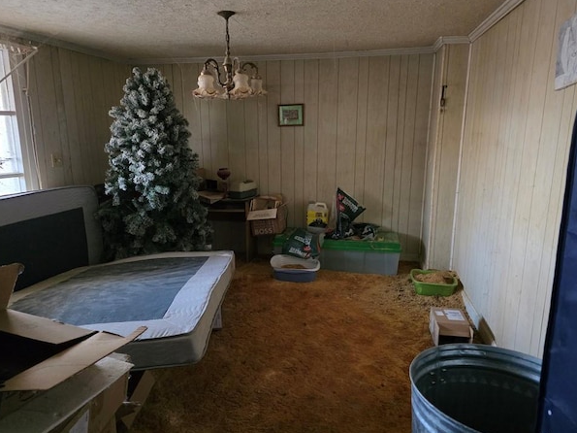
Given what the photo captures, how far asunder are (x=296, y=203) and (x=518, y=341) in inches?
104

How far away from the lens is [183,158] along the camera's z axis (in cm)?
310

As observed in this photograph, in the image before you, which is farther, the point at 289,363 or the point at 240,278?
the point at 240,278

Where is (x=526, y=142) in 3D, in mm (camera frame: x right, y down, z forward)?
(1217, -379, 2001)

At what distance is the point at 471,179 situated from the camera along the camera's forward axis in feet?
9.99

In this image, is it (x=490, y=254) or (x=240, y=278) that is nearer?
(x=490, y=254)

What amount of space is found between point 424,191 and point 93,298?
3195 millimetres

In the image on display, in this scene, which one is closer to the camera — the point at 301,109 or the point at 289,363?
the point at 289,363

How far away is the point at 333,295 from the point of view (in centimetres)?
329

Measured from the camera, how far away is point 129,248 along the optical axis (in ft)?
9.98

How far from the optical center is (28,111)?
2769 millimetres

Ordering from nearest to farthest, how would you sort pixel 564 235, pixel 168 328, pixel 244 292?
pixel 564 235
pixel 168 328
pixel 244 292

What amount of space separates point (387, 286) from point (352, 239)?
61 centimetres

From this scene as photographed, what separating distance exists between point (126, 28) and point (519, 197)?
2.76m

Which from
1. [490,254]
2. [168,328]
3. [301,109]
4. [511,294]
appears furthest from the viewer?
[301,109]

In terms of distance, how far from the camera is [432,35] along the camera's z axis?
313cm

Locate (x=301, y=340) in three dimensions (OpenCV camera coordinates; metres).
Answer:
(0.08, 0.83, 2.58)

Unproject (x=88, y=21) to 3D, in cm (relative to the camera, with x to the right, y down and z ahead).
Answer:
(-132, -128, 253)

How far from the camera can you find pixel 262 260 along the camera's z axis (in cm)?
422

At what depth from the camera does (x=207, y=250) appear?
128 inches

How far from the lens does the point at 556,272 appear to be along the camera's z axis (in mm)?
1015

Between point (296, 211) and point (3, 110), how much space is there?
107 inches

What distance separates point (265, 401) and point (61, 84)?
2853 millimetres
